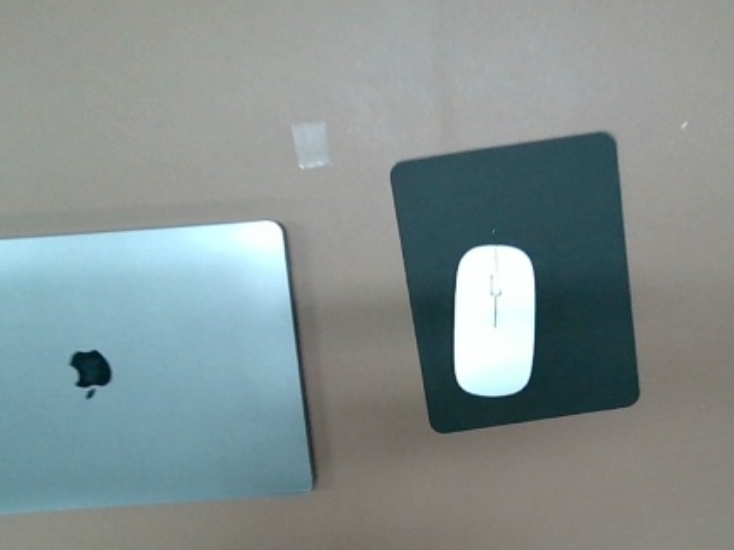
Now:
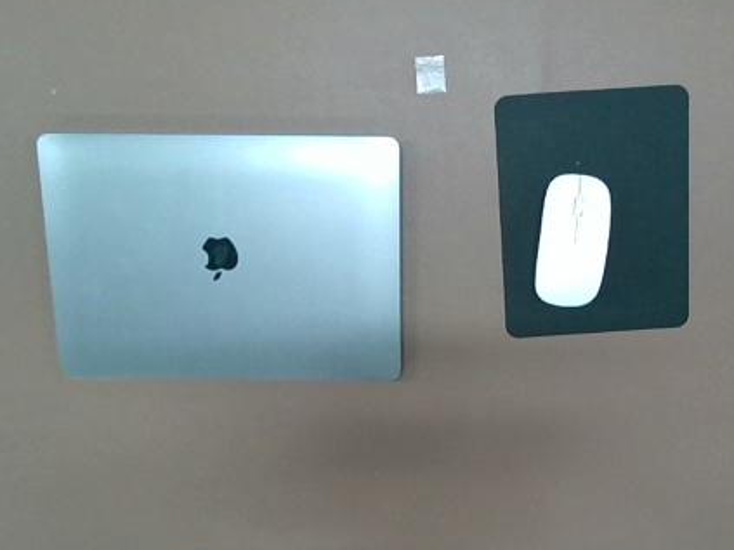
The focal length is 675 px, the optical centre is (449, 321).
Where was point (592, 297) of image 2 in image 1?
[524, 383]
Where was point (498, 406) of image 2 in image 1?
[431, 511]
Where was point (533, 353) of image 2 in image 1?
[464, 448]
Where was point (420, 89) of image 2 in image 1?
[302, 162]
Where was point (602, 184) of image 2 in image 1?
[523, 254]
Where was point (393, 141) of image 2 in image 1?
[274, 225]
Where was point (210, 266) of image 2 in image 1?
[81, 383]
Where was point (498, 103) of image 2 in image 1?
[394, 170]
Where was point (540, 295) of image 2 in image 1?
[463, 386]
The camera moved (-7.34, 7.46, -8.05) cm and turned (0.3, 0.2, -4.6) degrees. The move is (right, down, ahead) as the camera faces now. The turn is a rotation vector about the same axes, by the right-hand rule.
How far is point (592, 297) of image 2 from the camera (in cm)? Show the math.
In image 1: (524, 383)
Lens distortion: small
With the camera's turn undone = (524, 383) rotated by (-0.3, -0.2, 4.6) degrees = (516, 392)
Shift in y = 392 - 297 = 95 px
Pixels from centre = 392 - 321 = 71 px
Depth = (focal length · move down - pixels from centre · move ahead) / shift = (675 · 7.46 - 71 · (-8.05)) / 95 = (5035.5 - (-571.55)) / 95 = 5607.05 / 95 = 59.0 cm
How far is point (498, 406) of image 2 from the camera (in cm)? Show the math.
In image 1: (431, 511)
Lens distortion: small
With the camera's turn undone = (431, 511) rotated by (-0.3, -0.2, 4.6) degrees = (413, 513)
Shift in y = 513 - 406 = 107 px
Pixels from centre = 513 - 321 = 192 px
Depth = (focal length · move down - pixels from centre · move ahead) / shift = (675 · 7.46 - 192 · (-8.05)) / 107 = (5035.5 - (-1545.6)) / 107 = 6581.1 / 107 = 61.5 cm
